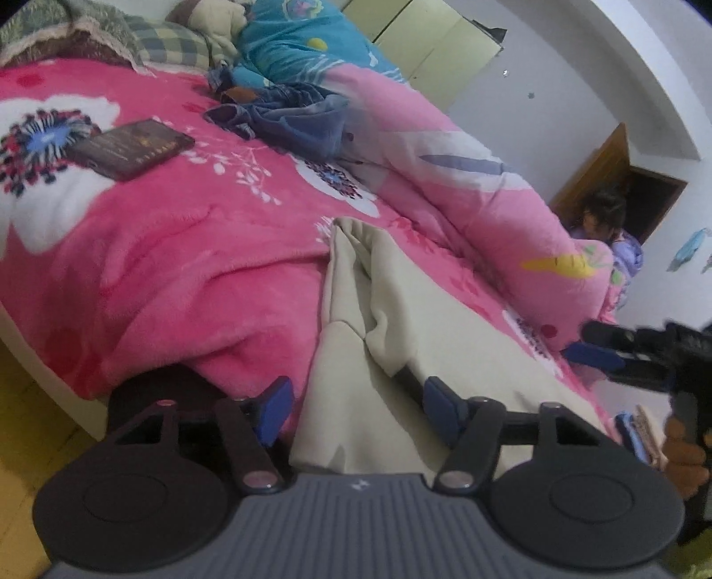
distance camera the pink flowered bed at pixel <155, 249>
Spell it out. It may not be in the frame, in which case answer "null".
=> One hundred seventy-three millimetres.
